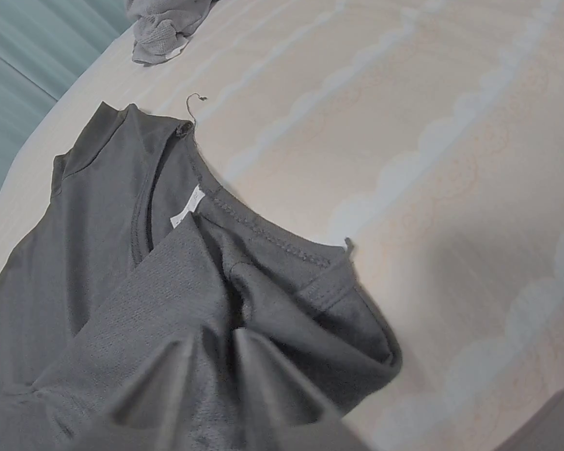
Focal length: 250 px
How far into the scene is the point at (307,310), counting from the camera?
11.1 centimetres.
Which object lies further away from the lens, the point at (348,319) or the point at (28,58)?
The point at (28,58).
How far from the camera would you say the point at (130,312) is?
13.6 centimetres.
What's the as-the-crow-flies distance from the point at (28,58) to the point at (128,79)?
137.6 centimetres.
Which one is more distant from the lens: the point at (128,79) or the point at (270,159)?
The point at (128,79).
